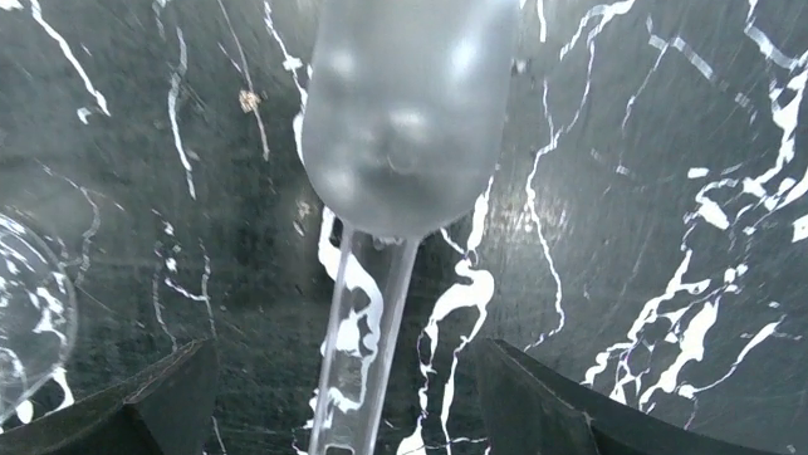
Is 200 mm more than the distance from the fingertips to the translucent plastic scoop at (417,29)? Yes or no? Yes
